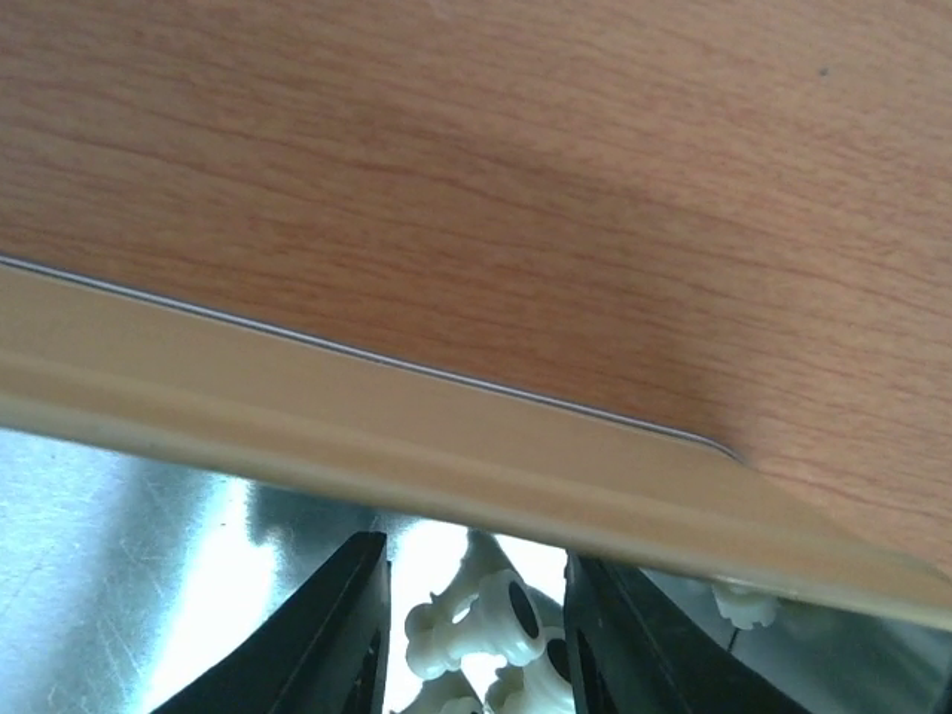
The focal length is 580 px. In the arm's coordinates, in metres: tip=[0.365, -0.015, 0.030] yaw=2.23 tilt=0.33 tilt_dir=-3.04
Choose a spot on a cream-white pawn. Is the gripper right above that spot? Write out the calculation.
Cream-white pawn: pixel (537, 687)
Spot straight below the gripper: (467, 537)
Offset right in the image ≈ 0.011 m
Offset up in the image ≈ -0.025 m
Image right, in the arm's axes = (cos(yaw), sin(yaw)) = (cos(2.23), sin(2.23)) = (-0.612, 0.790)
Image up, in the arm's axes = (-sin(yaw), cos(yaw)) = (-0.790, -0.612)
Move = offset right × image right + offset up × image up = 0.011 × (-0.612, 0.790) + (-0.025) × (-0.790, -0.612) = (0.013, 0.024) m
Goal = tip + move = (0.365, -0.015) + (0.013, 0.024) = (0.378, 0.009) m
Length of the move = √(0.013² + 0.024²) = 0.027 m
Lined up (within 0.02 m)? 0.027 ≥ 0.02, so no
